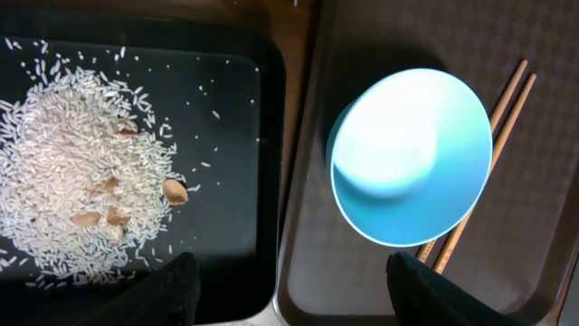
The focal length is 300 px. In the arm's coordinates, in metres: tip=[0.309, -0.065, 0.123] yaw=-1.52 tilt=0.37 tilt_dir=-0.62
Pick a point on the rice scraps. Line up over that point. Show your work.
Rice scraps: at (81, 172)
Going straight down, the gripper lands at: (250, 179)
Gap right in the image ≈ -0.109 m
Gap up in the image ≈ 0.011 m
Image right, in the arm's axes = (cos(yaw), sin(yaw)) = (cos(-1.52), sin(-1.52)) = (0.051, -0.999)
Image up, in the arm's axes = (-sin(yaw), cos(yaw)) = (0.999, 0.051)
Move = gap right × image right + gap up × image up = -0.109 × (0.051, -0.999) + 0.011 × (0.999, 0.051) = (0.005, 0.109) m
New position = tip + move = (0.309, -0.065) + (0.005, 0.109) = (0.314, 0.044) m
Length of the move = √(0.005² + 0.109²) = 0.109 m
Lined up already (within 0.02 m)? 0.109 ≥ 0.02, so no
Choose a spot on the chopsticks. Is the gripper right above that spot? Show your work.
Chopsticks: at (507, 95)
Going straight down, the gripper lands at: (250, 179)
Gap right in the image ≈ 0.222 m
Gap up in the image ≈ 0.066 m
Image right, in the arm's axes = (cos(yaw), sin(yaw)) = (cos(-1.52), sin(-1.52)) = (0.051, -0.999)
Image up, in the arm's axes = (-sin(yaw), cos(yaw)) = (0.999, 0.051)
Move = gap right × image right + gap up × image up = 0.222 × (0.051, -0.999) + 0.066 × (0.999, 0.051) = (0.077, -0.218) m
New position = tip + move = (0.309, -0.065) + (0.077, -0.218) = (0.386, -0.283) m
Length of the move = √(0.077² + (-0.218)²) = 0.231 m
Lined up (within 0.02 m)? 0.231 ≥ 0.02, so no
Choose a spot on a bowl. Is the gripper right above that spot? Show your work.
Bowl: at (412, 155)
Going straight down, the gripper lands at: (250, 179)
Gap right in the image ≈ 0.132 m
Gap up in the image ≈ 0.015 m
Image right, in the arm's axes = (cos(yaw), sin(yaw)) = (cos(-1.52), sin(-1.52)) = (0.051, -0.999)
Image up, in the arm's axes = (-sin(yaw), cos(yaw)) = (0.999, 0.051)
Move = gap right × image right + gap up × image up = 0.132 × (0.051, -0.999) + 0.015 × (0.999, 0.051) = (0.022, -0.131) m
New position = tip + move = (0.309, -0.065) + (0.022, -0.131) = (0.331, -0.196) m
Length of the move = √(0.022² + (-0.131)²) = 0.133 m
Lined up (within 0.02 m)? 0.133 ≥ 0.02, so no
